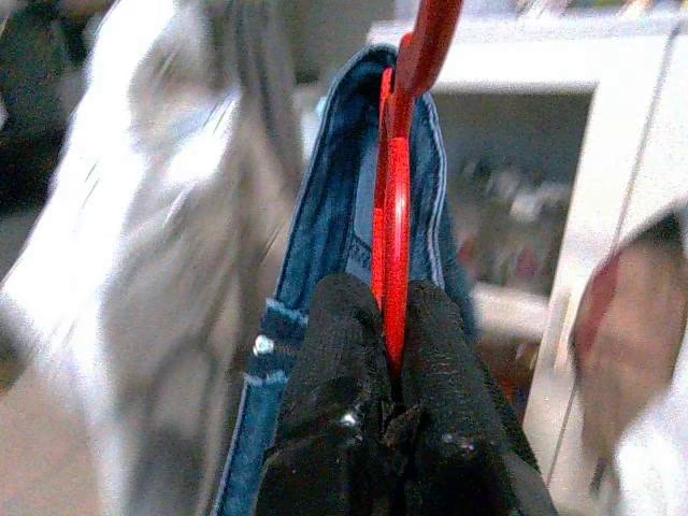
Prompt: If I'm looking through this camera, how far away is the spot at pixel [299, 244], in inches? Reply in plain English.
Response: The spot at pixel [299, 244] appears at a camera distance of 7.2 in.

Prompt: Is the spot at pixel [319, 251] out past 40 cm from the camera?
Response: No.

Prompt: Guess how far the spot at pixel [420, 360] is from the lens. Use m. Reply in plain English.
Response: The estimated depth of the spot at pixel [420, 360] from the camera is 0.069 m.

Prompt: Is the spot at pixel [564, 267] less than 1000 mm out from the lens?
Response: Yes.

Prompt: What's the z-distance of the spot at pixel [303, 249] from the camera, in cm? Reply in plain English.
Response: Along the camera's viewing axis, the spot at pixel [303, 249] is 18.3 cm out.

